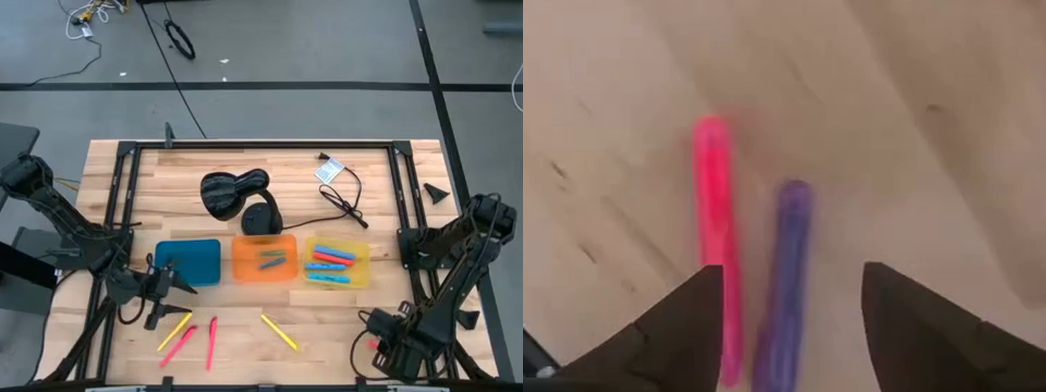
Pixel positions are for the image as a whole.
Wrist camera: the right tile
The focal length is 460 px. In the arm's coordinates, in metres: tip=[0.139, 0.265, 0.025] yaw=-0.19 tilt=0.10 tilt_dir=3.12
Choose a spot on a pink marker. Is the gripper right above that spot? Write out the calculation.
Pink marker: pixel (715, 236)
Going straight down, the gripper lands at: (799, 224)
Error right in the image ≈ -0.025 m
Error up in the image ≈ -0.004 m
Image right, in the arm's axes = (cos(yaw), sin(yaw)) = (cos(-0.19), sin(-0.19)) = (0.982, -0.189)
Image up, in the arm's axes = (-sin(yaw), cos(yaw)) = (0.189, 0.982)
Move = error right * image right + error up * image up = -0.025 * (0.982, -0.189) + (-0.004) * (0.189, 0.982) = (-0.025, 0.001) m
New position = tip + move = (0.139, 0.265) + (-0.025, 0.001) = (0.114, 0.266) m
Length of the move = sqrt((-0.025)^2 + 0.001^2) = 0.025 m
Lined up (within 0.02 m)? 0.025 >= 0.02, so no
